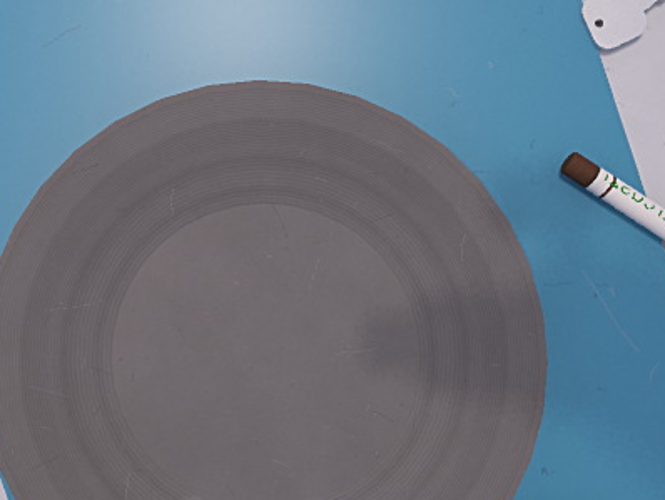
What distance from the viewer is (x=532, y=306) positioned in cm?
31.1

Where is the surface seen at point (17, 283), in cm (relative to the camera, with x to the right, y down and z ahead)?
(-14.0, 1.5, 30.5)

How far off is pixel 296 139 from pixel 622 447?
0.694 feet

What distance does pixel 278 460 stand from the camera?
0.33 m

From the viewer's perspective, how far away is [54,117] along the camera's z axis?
0.32 metres

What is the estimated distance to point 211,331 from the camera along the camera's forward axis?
12.83 inches

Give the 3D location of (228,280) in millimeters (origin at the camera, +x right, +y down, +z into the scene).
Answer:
(-49, 14, 326)

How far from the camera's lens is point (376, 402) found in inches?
13.00

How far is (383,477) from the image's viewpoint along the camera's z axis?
1.080 feet

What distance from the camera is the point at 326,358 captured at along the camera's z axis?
32.9 centimetres

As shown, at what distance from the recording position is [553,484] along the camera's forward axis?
0.34 meters
